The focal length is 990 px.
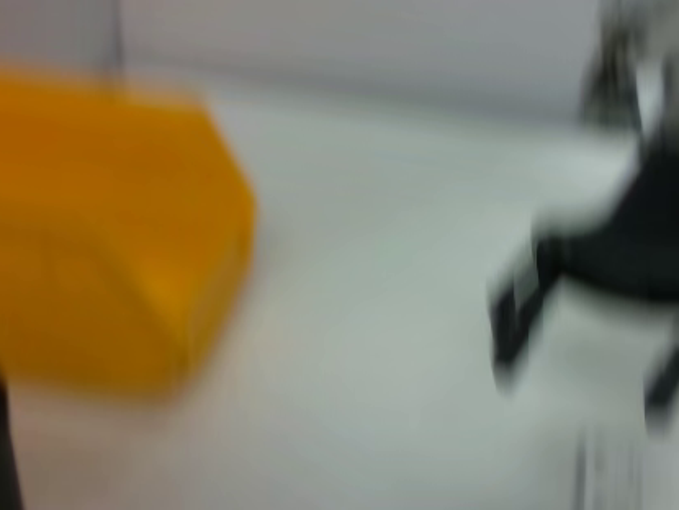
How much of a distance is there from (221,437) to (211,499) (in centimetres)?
4.5

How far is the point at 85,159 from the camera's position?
1.821 ft

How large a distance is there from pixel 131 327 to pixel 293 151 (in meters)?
0.395

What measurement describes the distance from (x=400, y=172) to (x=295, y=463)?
14.04 inches

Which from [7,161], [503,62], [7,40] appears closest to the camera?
[7,161]

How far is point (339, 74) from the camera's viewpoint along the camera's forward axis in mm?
849

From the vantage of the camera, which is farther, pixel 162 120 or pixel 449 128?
pixel 449 128

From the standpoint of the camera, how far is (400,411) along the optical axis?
53.1cm

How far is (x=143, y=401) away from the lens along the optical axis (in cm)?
52.0

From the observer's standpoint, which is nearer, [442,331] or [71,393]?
[71,393]

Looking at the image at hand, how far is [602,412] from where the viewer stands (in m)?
0.540

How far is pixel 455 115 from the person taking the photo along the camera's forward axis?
0.848 meters

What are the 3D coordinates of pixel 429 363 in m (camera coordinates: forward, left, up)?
(0.571, -0.052, -0.063)

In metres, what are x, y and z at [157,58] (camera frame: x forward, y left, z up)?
(0.872, 0.156, 0.169)

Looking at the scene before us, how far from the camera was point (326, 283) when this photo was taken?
641mm

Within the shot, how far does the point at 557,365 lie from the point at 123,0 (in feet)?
1.633

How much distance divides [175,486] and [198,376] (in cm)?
8.5

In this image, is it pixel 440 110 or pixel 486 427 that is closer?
pixel 486 427

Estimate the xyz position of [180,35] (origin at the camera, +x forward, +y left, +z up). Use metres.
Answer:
(0.858, 0.134, 0.186)

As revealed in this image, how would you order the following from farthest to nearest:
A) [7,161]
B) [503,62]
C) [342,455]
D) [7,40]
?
[503,62] > [7,40] > [7,161] > [342,455]

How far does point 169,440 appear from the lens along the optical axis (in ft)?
1.643

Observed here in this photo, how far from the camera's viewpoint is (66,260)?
0.434m

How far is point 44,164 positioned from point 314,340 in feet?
0.593
